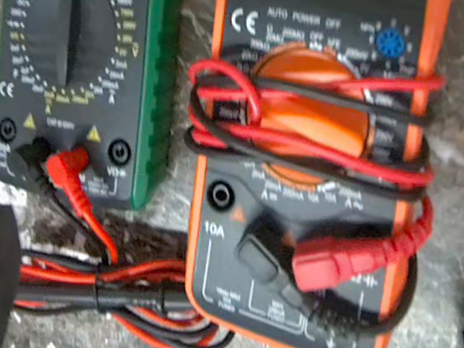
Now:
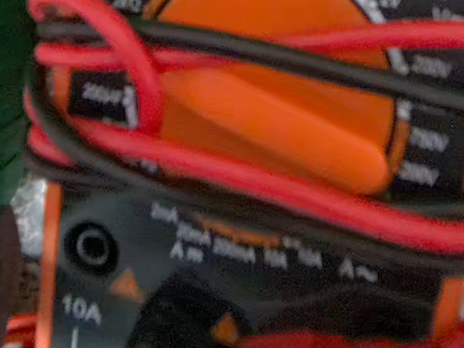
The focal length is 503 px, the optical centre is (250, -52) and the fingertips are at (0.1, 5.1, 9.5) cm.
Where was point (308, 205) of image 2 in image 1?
[332, 161]
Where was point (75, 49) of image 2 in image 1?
[218, 90]
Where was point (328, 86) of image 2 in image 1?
[338, 108]
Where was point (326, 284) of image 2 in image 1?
[338, 212]
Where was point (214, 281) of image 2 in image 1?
[282, 212]
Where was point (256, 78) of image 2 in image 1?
[304, 104]
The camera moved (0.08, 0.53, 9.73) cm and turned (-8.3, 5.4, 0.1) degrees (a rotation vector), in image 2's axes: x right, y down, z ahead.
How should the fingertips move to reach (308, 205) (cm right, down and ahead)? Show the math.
Match in image 1: (332, 161)
Lens distortion: small, but non-square pixels can throw off triangulation
Depth ≈ 7.2 cm
Right of the camera ≈ 0.8 cm
Down from the camera ≈ 3.4 cm
Offset = (right, down, depth) - fingertips = (0.8, 3.4, 7.2) - (0.1, 5.1, 9.5) = (0.7, -1.7, -2.3) cm
Would closing now pinch that exact spot? no
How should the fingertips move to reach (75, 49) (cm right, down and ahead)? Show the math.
Match in image 1: (218, 90)
Lens distortion: small
Without the rotation = (218, 90) rotated by (8.3, -5.4, -0.1) degrees = (172, 15)
Parallax in x = 172 - 75 = 97 px
Pixels from centre = 172 - 250 = -78 px
Depth = (focal length * move right - pixels from centre * move ahead) / parallax = (503 * 0.08 - (-78) * 9.73) / 97 = (40.24 - (-758.94)) / 97 = 799.18 / 97 = 8.2 cm
Right of the camera ≈ -2.9 cm
Down from the camera ≈ 1.5 cm
Offset = (right, down, depth) - fingertips = (-2.9, 1.5, 8.2) - (0.1, 5.1, 9.5) = (-3.0, -3.6, -1.3) cm
Would closing now pinch that exact spot? no
